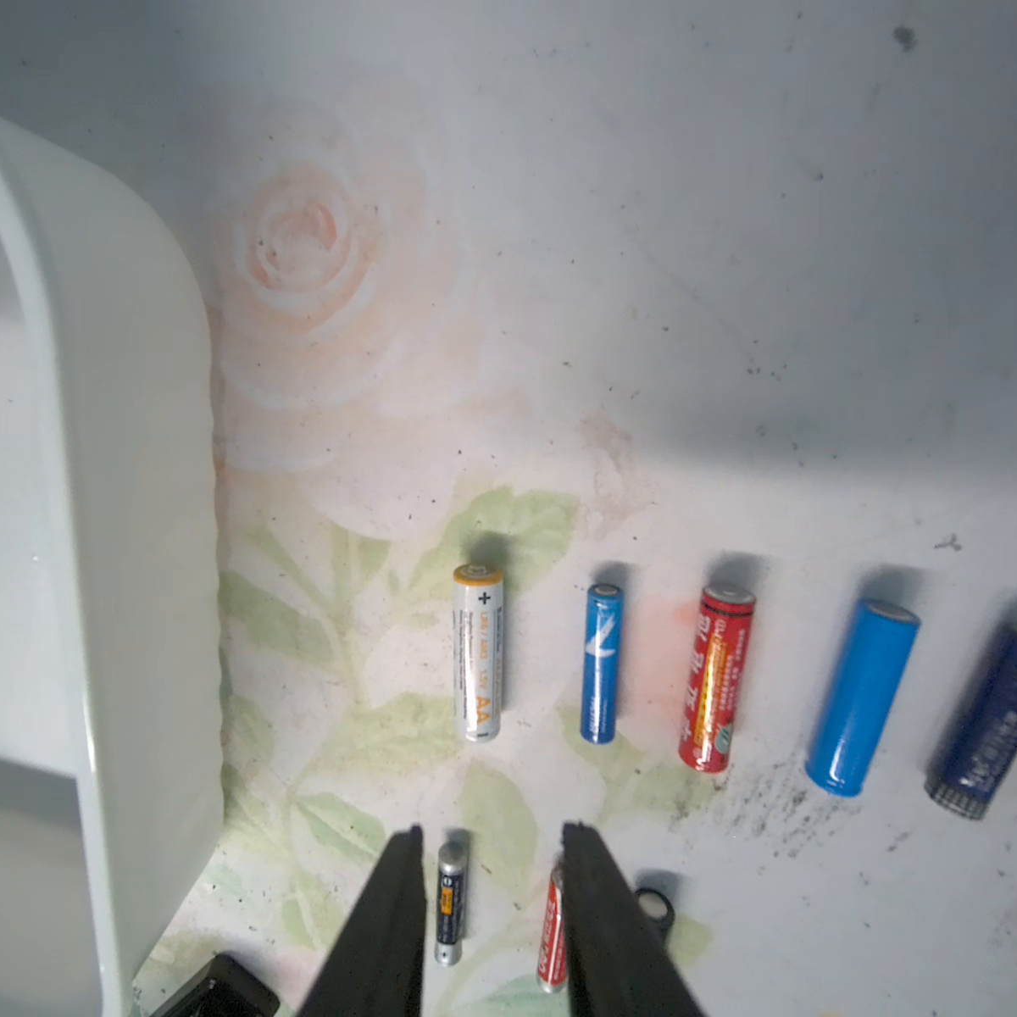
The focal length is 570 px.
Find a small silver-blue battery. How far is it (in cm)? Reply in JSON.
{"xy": [603, 608], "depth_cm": 15.5}
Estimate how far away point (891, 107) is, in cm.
12.4
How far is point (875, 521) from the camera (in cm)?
14.6
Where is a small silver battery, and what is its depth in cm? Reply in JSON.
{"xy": [480, 584], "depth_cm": 15.8}
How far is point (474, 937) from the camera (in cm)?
20.4
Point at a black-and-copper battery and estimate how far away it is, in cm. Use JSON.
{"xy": [451, 856], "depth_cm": 19.3}
